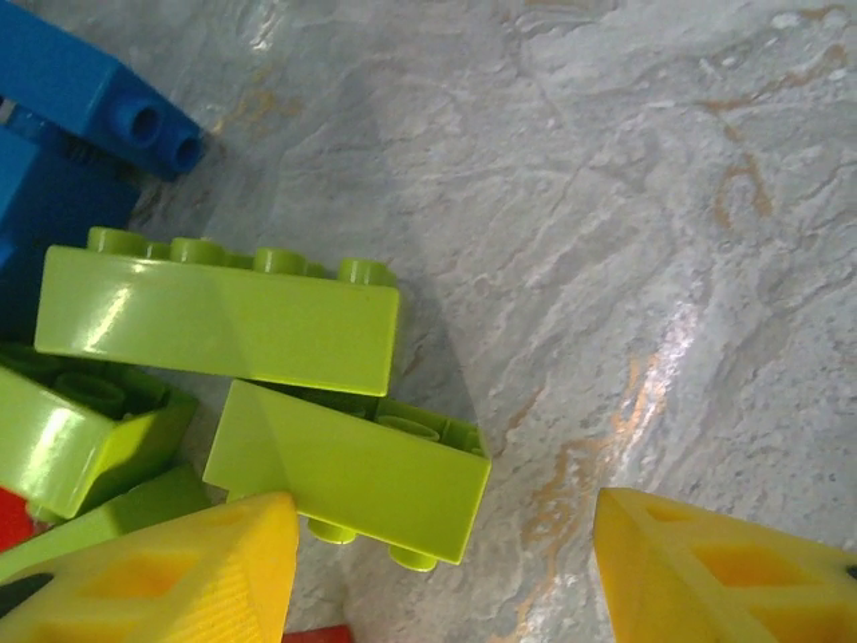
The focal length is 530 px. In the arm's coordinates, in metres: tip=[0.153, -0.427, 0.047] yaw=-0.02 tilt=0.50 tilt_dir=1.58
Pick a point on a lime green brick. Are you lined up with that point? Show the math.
Lime green brick: at (350, 468)
Where the gripper would land: (442, 519)
Offset right in the picture ≈ -0.016 m
Offset up in the picture ≈ 0.010 m
Picture right, in the arm's axes = (cos(yaw), sin(yaw)) = (cos(-0.02), sin(-0.02)) = (1.000, -0.020)
Picture up, in the arm's axes = (-sin(yaw), cos(yaw)) = (0.020, 1.000)
Move = offset right × picture right + offset up × picture up = -0.016 × (1.000, -0.020) + 0.010 × (0.020, 1.000) = (-0.016, 0.010) m
Goal = tip + move = (0.153, -0.427) + (-0.016, 0.010) = (0.137, -0.417) m
Length of the move = √((-0.016)² + 0.010²) = 0.019 m
Lined up (within 0.02 m)? 0.019 < 0.02, so yes
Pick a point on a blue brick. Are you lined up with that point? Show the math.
Blue brick: at (81, 94)
Where the gripper would land: (442, 519)
Offset right in the picture ≈ -0.065 m
Offset up in the picture ≈ 0.076 m
Picture right, in the arm's axes = (cos(yaw), sin(yaw)) = (cos(-0.02), sin(-0.02)) = (1.000, -0.020)
Picture up, in the arm's axes = (-sin(yaw), cos(yaw)) = (0.020, 1.000)
Move = offset right × picture right + offset up × picture up = -0.065 × (1.000, -0.020) + 0.076 × (0.020, 1.000) = (-0.063, 0.077) m
Goal = tip + move = (0.153, -0.427) + (-0.063, 0.077) = (0.090, -0.350) m
Length of the move = √((-0.063)² + 0.077²) = 0.099 m
Lined up (within 0.02 m)? 0.099 ≥ 0.02, so no
